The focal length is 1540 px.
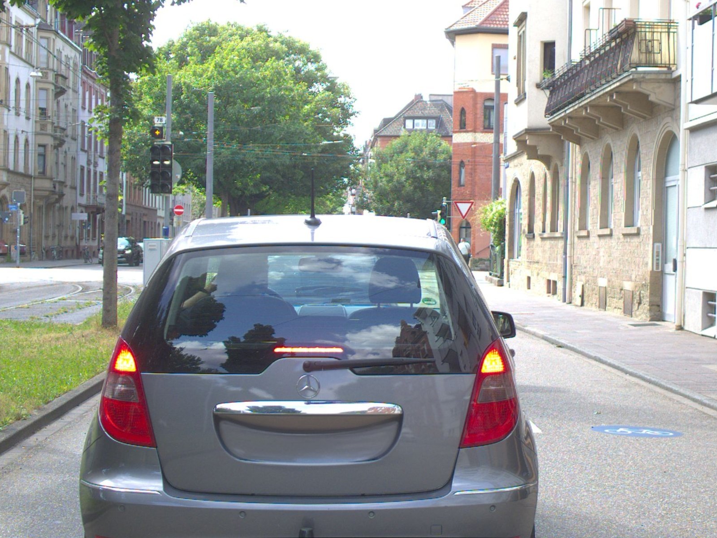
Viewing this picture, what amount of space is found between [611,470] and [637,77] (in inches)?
741

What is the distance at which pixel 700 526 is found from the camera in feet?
27.8

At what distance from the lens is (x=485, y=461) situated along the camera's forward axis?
555cm

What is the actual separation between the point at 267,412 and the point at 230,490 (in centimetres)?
32

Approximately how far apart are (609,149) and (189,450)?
3126cm

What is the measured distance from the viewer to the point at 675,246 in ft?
96.4

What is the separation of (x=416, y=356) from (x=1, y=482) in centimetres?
436

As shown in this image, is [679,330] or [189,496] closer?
[189,496]

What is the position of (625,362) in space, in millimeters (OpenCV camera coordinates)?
(3495, 1221, 20051)

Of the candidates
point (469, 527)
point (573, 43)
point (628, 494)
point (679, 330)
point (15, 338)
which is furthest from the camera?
point (573, 43)

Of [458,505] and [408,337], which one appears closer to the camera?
[458,505]

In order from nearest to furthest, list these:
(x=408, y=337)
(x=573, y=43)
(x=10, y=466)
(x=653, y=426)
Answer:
(x=408, y=337)
(x=10, y=466)
(x=653, y=426)
(x=573, y=43)

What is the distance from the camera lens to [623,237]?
33931 millimetres

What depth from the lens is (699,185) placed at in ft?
87.2

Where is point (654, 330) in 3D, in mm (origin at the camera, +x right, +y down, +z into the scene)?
(5244, 1076, 27176)

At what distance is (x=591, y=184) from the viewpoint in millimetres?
38327

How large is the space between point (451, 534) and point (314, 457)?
56 cm

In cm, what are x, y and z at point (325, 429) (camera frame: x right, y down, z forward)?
(-12, 58, 554)

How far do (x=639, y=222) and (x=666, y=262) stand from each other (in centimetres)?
297

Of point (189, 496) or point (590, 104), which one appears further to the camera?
point (590, 104)

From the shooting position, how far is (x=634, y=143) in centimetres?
3291

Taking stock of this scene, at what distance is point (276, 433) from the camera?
5.56 meters

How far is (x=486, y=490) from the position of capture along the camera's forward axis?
5574 mm
